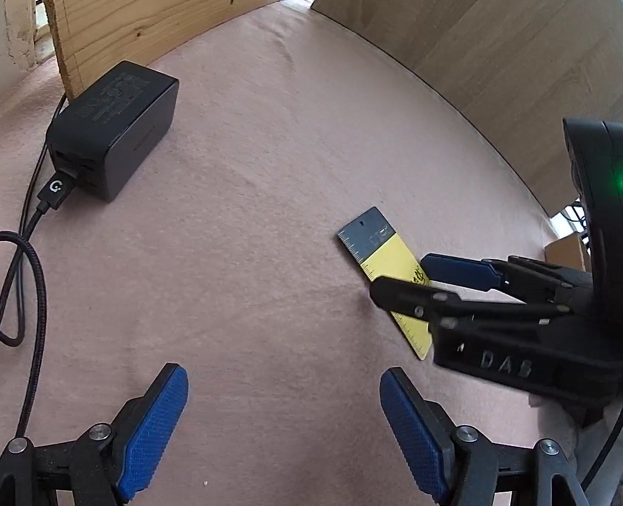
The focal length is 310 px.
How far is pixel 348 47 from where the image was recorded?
1.054 feet

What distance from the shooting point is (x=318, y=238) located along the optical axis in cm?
18.3

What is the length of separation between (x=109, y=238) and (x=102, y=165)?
38 mm

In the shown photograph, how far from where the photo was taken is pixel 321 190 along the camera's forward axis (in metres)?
0.199

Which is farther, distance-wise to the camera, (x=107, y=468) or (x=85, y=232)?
(x=85, y=232)

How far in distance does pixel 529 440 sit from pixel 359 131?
0.346 meters

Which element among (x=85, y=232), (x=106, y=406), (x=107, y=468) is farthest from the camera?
(x=85, y=232)

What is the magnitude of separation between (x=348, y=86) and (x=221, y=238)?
212 millimetres

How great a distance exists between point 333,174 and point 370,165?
41mm

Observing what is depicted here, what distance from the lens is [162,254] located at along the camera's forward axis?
0.449 feet

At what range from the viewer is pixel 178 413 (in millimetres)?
93

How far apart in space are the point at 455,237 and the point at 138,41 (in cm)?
29.0

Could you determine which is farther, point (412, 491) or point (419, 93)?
point (419, 93)

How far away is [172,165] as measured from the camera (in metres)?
0.157

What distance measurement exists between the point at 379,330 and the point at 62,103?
0.242 metres

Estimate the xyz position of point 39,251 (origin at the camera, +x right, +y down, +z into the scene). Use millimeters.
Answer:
(-127, -5, 107)

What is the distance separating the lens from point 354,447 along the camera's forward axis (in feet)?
0.472

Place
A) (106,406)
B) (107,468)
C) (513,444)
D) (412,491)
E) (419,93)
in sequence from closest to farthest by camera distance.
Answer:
(107,468), (106,406), (412,491), (513,444), (419,93)

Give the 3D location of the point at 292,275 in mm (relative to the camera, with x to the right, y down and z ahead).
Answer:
(-10, 12, 166)

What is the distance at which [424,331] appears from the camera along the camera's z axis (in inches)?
7.65

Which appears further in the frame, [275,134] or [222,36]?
[222,36]

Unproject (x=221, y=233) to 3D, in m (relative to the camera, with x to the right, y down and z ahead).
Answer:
(-0.046, -0.011, 0.156)

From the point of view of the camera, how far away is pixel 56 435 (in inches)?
3.23
